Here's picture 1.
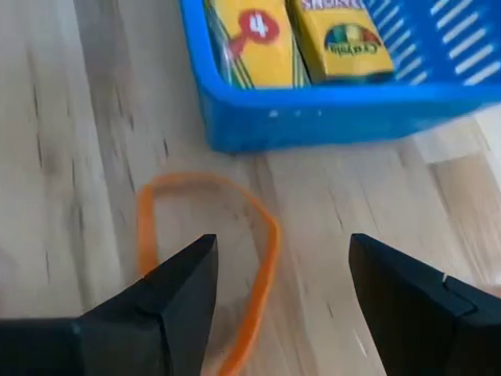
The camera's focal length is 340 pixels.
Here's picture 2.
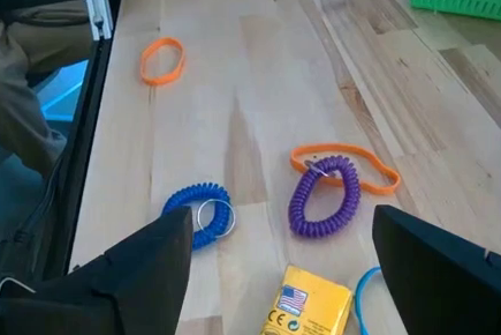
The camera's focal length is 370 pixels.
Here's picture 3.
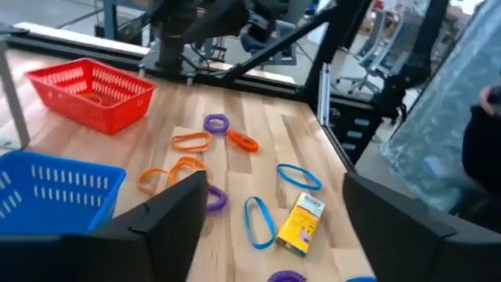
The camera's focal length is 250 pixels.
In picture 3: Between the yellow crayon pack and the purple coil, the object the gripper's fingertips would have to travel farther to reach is the purple coil.
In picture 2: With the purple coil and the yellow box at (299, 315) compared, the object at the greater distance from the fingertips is the purple coil.
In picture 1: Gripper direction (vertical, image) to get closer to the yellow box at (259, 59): up.
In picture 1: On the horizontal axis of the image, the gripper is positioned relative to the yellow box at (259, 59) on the right.
